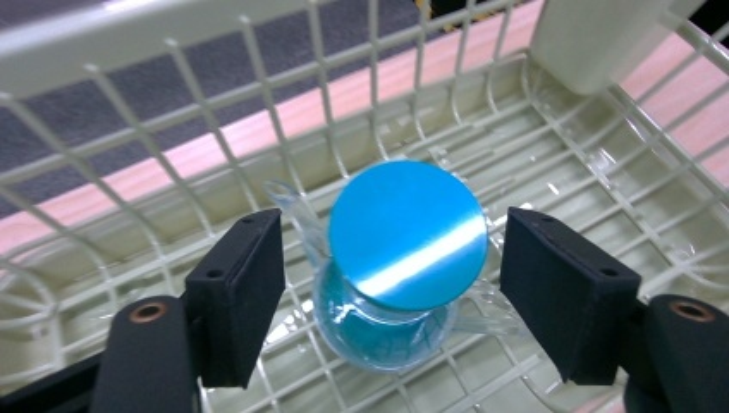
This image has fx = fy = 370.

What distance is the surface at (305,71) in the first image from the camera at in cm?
18.2 cm.
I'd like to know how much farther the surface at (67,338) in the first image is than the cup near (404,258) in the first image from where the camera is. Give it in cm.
10.2 cm.
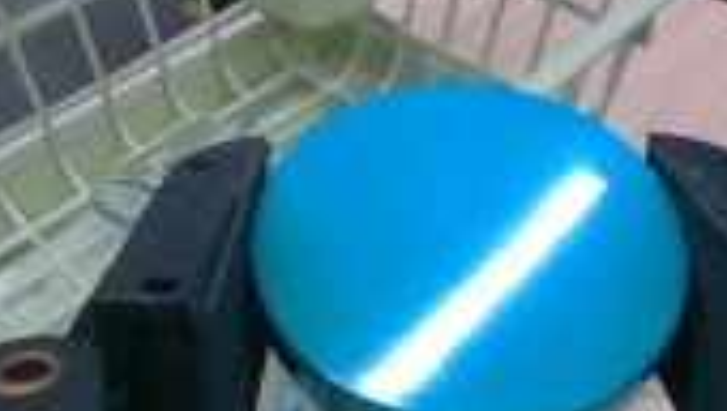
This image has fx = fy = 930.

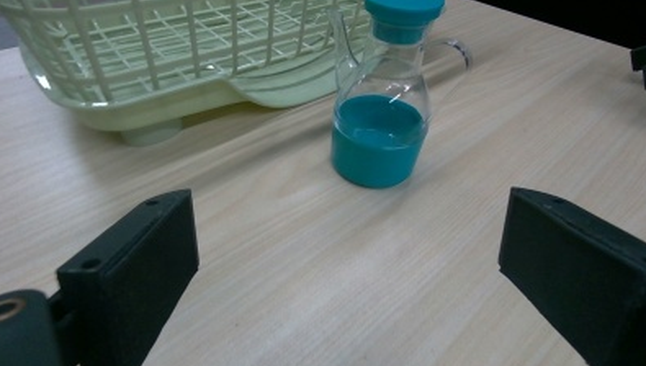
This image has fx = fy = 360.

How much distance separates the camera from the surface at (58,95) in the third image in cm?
22.5 cm.
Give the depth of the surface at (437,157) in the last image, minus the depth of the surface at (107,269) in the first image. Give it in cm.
7.4 cm.
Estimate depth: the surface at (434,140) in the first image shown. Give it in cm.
25.5 cm.
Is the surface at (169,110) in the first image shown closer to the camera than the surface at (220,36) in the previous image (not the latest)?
No.
